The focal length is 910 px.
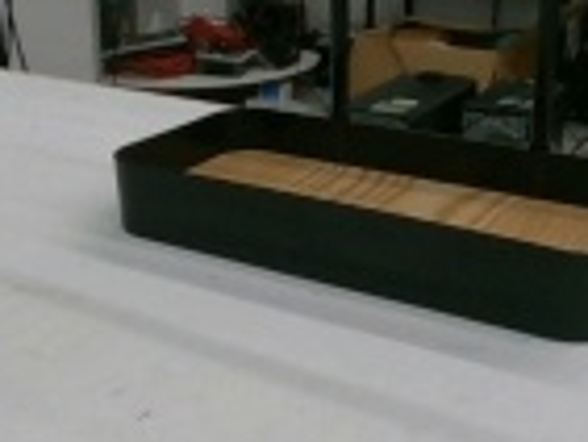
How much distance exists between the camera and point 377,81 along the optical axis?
8.787 feet

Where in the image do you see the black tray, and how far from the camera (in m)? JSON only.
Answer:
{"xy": [394, 235], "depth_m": 0.294}

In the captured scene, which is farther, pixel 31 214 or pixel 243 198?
pixel 31 214

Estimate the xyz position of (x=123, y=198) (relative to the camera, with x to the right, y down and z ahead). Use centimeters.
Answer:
(-6.6, -0.9, 35.0)

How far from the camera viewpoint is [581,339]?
0.902ft

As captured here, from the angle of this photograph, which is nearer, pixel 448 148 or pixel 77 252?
pixel 77 252

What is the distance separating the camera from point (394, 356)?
26.8cm

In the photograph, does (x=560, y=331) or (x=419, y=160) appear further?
(x=419, y=160)

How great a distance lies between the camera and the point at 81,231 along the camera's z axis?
359 millimetres

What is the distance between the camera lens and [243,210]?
322 mm

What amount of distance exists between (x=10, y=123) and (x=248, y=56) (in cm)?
261.1

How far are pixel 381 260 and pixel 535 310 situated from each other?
0.171ft

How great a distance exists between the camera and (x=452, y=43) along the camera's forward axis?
8.738ft

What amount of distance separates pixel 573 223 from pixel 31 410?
0.21 meters

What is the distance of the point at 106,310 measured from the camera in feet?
0.97

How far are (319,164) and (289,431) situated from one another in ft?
0.63

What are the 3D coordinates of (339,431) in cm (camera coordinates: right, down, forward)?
(1.2, 5.4, 23.2)

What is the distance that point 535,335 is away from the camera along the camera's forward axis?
279 millimetres
